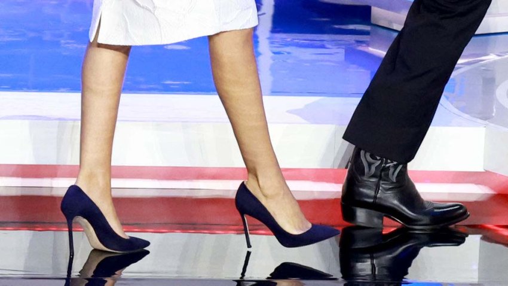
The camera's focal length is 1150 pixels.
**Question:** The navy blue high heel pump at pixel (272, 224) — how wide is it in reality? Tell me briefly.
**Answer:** About 8 cm across.

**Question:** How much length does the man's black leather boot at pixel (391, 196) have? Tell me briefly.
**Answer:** Probably 30 cm.

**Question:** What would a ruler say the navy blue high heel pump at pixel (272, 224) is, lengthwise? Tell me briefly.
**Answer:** Approximately 22 cm.

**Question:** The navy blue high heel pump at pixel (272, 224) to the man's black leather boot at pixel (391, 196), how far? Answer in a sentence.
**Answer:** That's roughly 38 cm.

